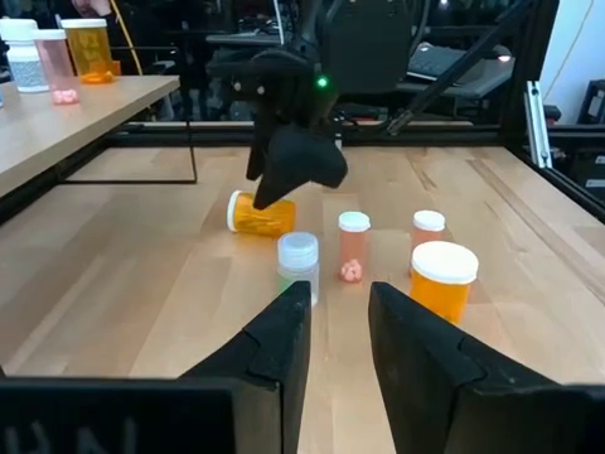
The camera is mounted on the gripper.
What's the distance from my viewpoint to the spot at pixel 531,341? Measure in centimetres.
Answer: I'd estimate 30.3 centimetres.
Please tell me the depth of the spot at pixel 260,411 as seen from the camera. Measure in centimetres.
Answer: Roughly 4.7 centimetres.
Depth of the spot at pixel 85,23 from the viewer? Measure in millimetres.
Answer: The spot at pixel 85,23 sits about 445 millimetres away.
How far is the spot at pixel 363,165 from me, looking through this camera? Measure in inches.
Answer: Roughly 24.2 inches.
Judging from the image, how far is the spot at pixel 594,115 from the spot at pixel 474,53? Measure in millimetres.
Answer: Close to 1854 millimetres.
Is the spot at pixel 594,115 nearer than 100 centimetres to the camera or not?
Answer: nope
